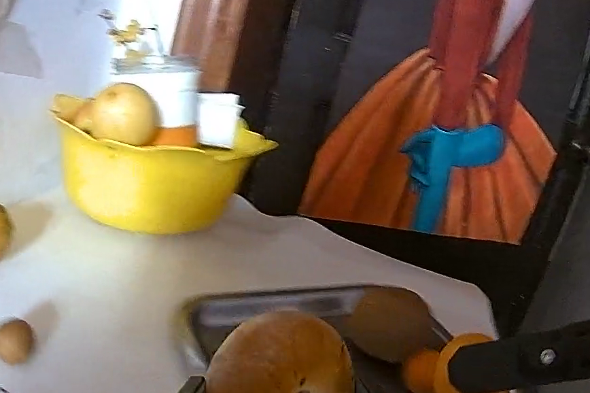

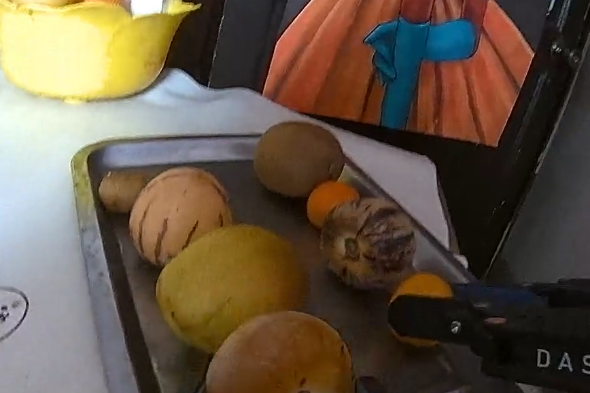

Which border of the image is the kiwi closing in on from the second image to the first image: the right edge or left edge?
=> Right edge
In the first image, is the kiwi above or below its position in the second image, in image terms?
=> Below
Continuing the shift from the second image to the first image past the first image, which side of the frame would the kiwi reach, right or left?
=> Right
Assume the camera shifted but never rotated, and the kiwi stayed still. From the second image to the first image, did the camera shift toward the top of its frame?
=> Yes
